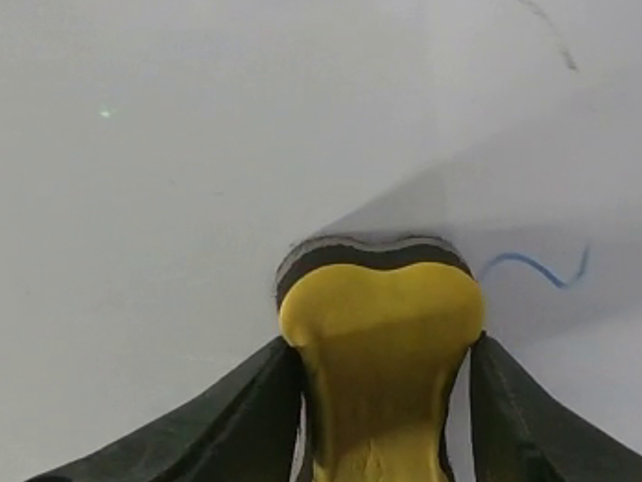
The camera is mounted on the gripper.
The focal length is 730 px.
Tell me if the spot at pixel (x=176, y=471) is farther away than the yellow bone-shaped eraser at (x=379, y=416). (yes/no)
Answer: no
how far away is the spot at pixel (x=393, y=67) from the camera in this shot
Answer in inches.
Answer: approx. 5.4 in
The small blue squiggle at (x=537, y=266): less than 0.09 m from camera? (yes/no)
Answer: no
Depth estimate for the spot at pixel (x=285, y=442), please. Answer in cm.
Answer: approx. 13.5 cm
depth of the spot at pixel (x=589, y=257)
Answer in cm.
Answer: approx. 15.1 cm
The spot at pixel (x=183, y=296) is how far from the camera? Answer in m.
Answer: approx. 0.158 m
